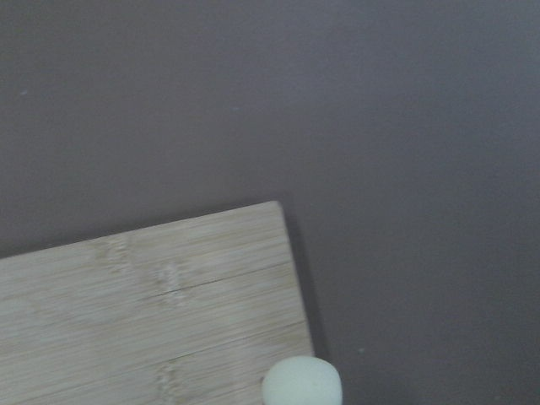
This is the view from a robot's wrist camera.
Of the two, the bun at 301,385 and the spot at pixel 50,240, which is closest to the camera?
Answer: the bun at 301,385
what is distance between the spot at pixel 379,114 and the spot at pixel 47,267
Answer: around 21.0 centimetres
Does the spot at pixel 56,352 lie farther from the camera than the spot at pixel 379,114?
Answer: nope
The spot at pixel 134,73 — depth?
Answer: around 23.0 centimetres
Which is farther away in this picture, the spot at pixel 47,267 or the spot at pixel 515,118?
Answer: the spot at pixel 515,118
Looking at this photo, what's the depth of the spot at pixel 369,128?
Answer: around 25.3 centimetres
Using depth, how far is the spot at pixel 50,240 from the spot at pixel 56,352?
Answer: around 5.7 centimetres
